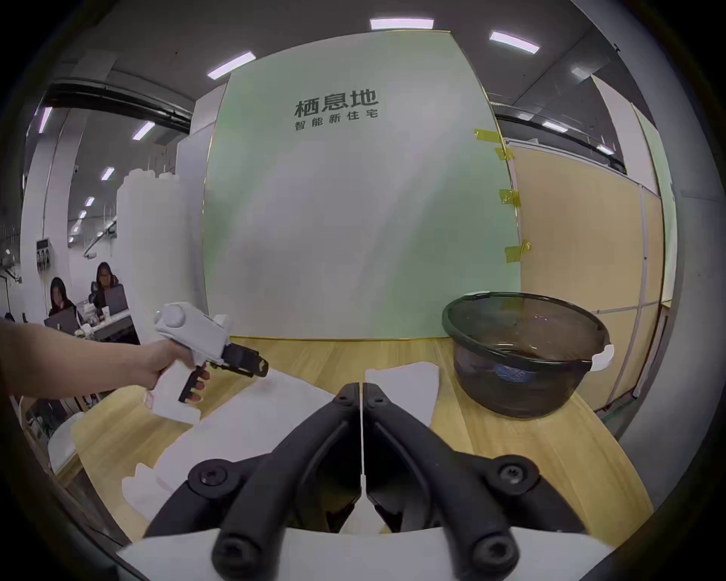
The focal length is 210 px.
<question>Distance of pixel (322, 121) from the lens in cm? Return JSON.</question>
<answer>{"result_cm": 59.4}</answer>
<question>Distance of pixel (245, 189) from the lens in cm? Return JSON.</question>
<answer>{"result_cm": 64.9}</answer>
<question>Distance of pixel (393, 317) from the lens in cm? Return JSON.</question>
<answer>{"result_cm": 64.1}</answer>
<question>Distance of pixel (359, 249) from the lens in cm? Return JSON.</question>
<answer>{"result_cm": 63.0}</answer>
